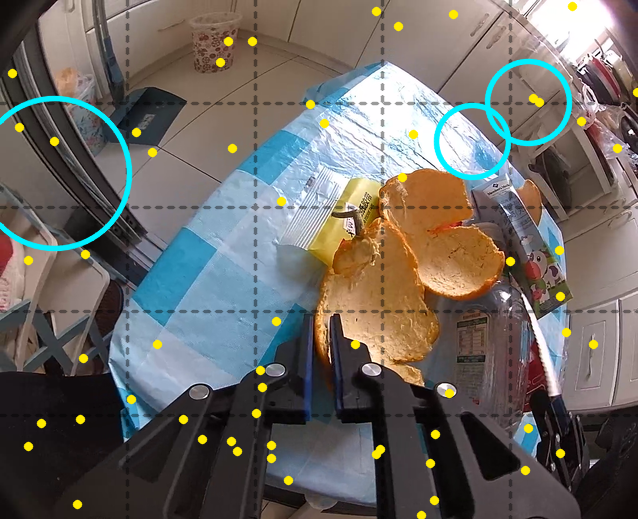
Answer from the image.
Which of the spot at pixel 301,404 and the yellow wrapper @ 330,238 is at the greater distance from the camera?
the yellow wrapper @ 330,238

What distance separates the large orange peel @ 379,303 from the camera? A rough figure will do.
14 cm

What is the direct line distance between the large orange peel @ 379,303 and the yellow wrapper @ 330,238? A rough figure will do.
5 cm

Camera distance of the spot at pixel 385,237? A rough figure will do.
14 cm

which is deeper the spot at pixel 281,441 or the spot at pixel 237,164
the spot at pixel 237,164

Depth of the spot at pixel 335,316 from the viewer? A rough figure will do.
12 cm

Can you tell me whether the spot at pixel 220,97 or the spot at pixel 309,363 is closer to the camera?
the spot at pixel 309,363

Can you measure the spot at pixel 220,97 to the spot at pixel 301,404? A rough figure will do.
98 cm

